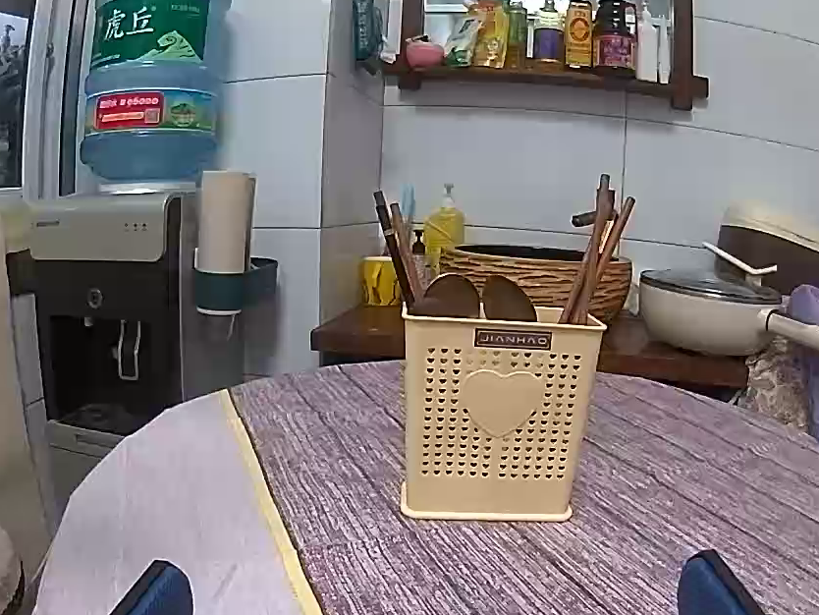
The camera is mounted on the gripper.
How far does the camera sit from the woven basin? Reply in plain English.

Roughly 101.2 centimeters from the viewpoint.

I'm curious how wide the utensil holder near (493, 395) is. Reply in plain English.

13.1 centimeters or so.

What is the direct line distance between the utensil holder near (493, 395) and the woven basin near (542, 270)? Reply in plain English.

Close to 64.4 centimeters.

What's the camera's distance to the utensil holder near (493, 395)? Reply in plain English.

Somewhere near 42.0 centimeters.

